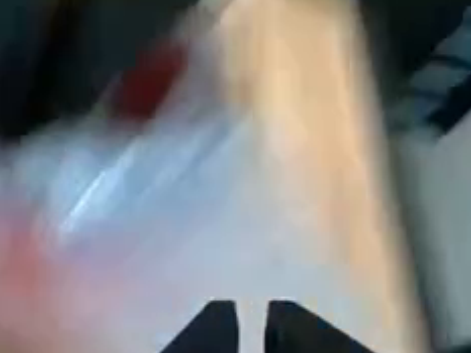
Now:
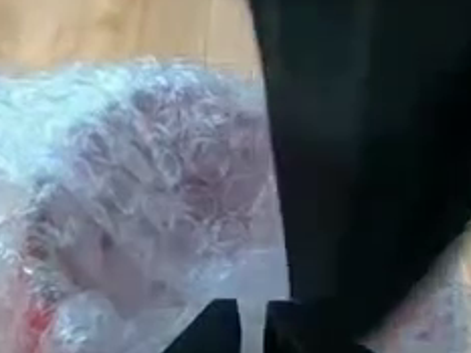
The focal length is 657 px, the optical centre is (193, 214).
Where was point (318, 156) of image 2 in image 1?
moved
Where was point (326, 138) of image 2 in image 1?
moved
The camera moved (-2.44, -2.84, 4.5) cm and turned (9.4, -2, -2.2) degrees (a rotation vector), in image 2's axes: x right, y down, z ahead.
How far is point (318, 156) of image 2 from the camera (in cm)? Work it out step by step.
Match in image 1: it moved, so can't triangulate
Estimated depth ≈ 9.2 cm
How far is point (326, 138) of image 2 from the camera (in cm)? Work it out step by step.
Match in image 1: it moved, so can't triangulate
Estimated depth ≈ 9.0 cm
